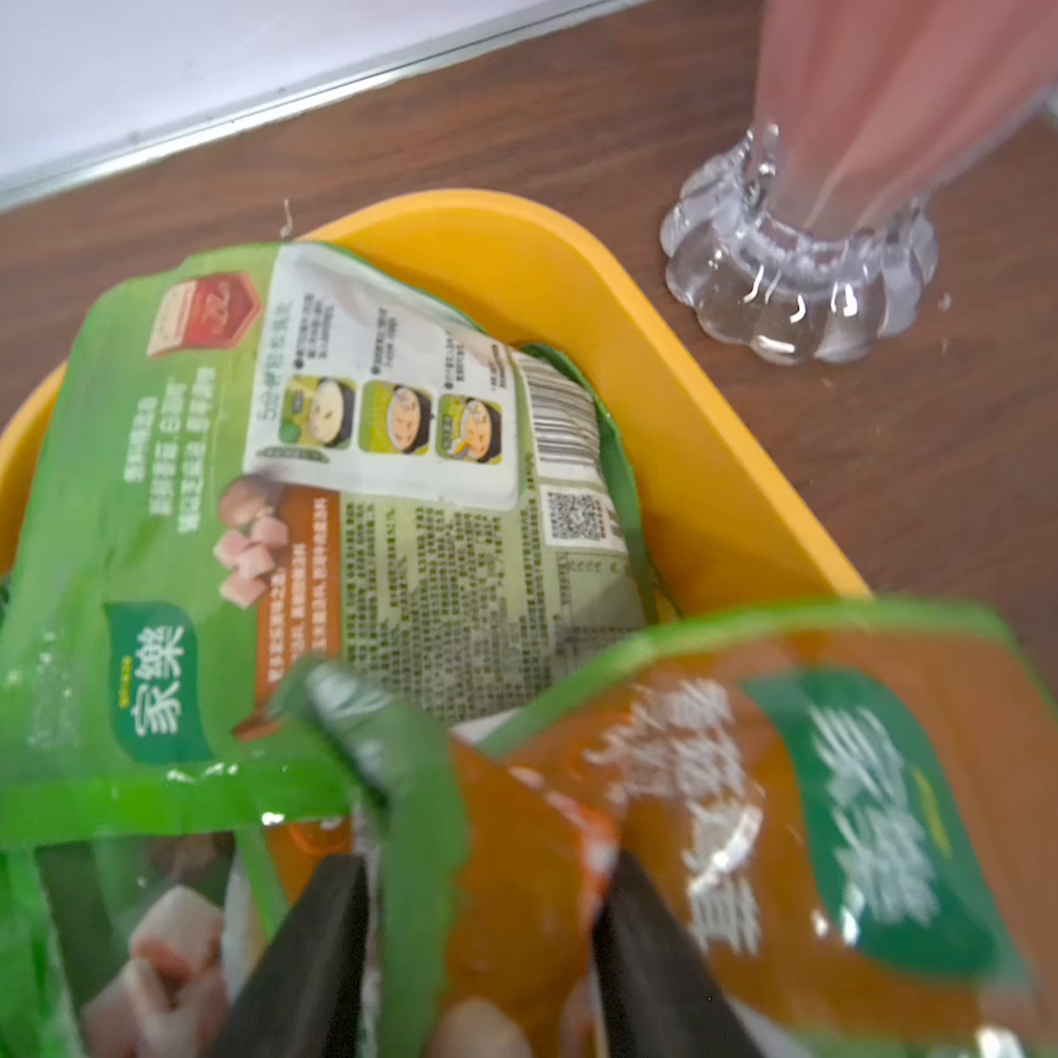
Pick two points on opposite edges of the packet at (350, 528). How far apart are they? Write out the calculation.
Real span ≈ 14.5 cm
Edge pixels: (18, 555), (637, 506)
Span in the image = √((637 − 18)² + (555 − 506)²) = 621 px
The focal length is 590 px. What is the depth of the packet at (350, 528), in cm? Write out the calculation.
Distance = focal length × real span ÷ span in the image = 590 × 14.5 ÷ 621 = 13.8 cm
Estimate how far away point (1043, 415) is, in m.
0.204
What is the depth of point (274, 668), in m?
0.116
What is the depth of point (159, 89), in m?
0.285
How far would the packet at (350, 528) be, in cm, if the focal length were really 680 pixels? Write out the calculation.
Distance = focal length × real span ÷ span in the image = 680 × 14.5 ÷ 621 = 15.9 cm
